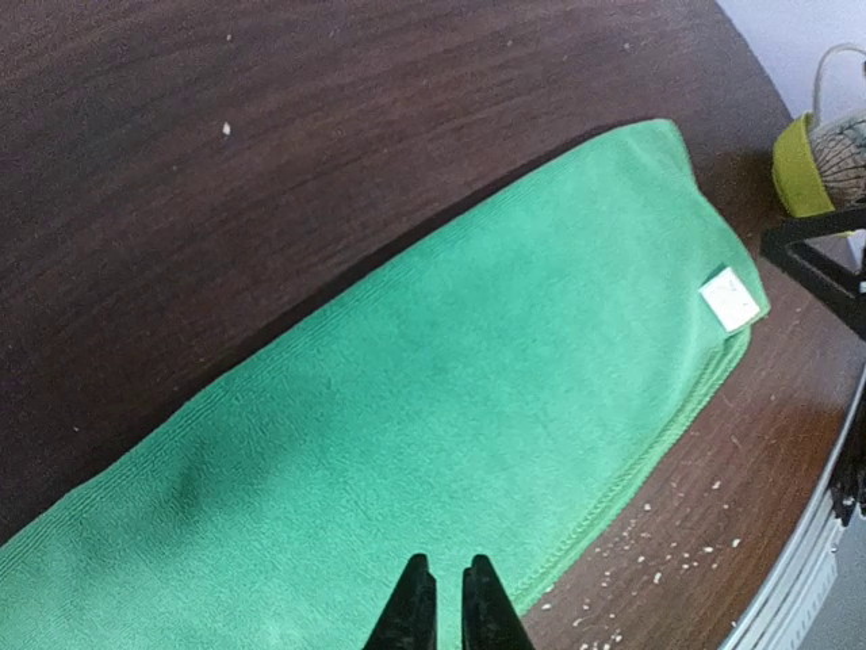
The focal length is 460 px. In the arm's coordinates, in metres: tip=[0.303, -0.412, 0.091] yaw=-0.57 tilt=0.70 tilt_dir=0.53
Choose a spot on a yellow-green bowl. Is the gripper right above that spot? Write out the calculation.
Yellow-green bowl: pixel (799, 183)
Where the gripper would land: (379, 515)
Error right in the image ~ 0.307 m
Error up in the image ~ 0.206 m
Image right, in the arm's axes = (cos(yaw), sin(yaw)) = (cos(-0.57), sin(-0.57)) = (0.842, -0.540)
Image up, in the arm's axes = (-sin(yaw), cos(yaw)) = (0.540, 0.842)
Move = error right * image right + error up * image up = 0.307 * (0.842, -0.540) + 0.206 * (0.540, 0.842) = (0.370, 0.008) m
New position = tip + move = (0.303, -0.412) + (0.370, 0.008) = (0.673, -0.404) m
Distance to move = sqrt(0.370**2 + 0.008**2) = 0.370 m
Lined up (within 0.02 m)? 0.370 >= 0.02, so no
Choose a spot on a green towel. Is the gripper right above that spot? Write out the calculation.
Green towel: pixel (485, 398)
Where the gripper would land: (379, 515)
Error right in the image ~ 0.041 m
Error up in the image ~ 0.044 m
Image right, in the arm's axes = (cos(yaw), sin(yaw)) = (cos(-0.57), sin(-0.57)) = (0.842, -0.540)
Image up, in the arm's axes = (-sin(yaw), cos(yaw)) = (0.540, 0.842)
Move = error right * image right + error up * image up = 0.041 * (0.842, -0.540) + 0.044 * (0.540, 0.842) = (0.058, 0.015) m
New position = tip + move = (0.303, -0.412) + (0.058, 0.015) = (0.361, -0.397) m
Distance to move = sqrt(0.058**2 + 0.015**2) = 0.060 m
Lined up (within 0.02 m)? 0.060 >= 0.02, so no
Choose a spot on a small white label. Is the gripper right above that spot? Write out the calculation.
Small white label: pixel (725, 294)
Where the gripper would land: (379, 515)
Error right in the image ~ 0.194 m
Error up in the image ~ 0.104 m
Image right, in the arm's axes = (cos(yaw), sin(yaw)) = (cos(-0.57), sin(-0.57)) = (0.842, -0.540)
Image up, in the arm's axes = (-sin(yaw), cos(yaw)) = (0.540, 0.842)
Move = error right * image right + error up * image up = 0.194 * (0.842, -0.540) + 0.104 * (0.540, 0.842) = (0.220, -0.017) m
New position = tip + move = (0.303, -0.412) + (0.220, -0.017) = (0.523, -0.429) m
Distance to move = sqrt(0.220**2 + (-0.017)**2) = 0.221 m
Lined up (within 0.02 m)? 0.221 >= 0.02, so no
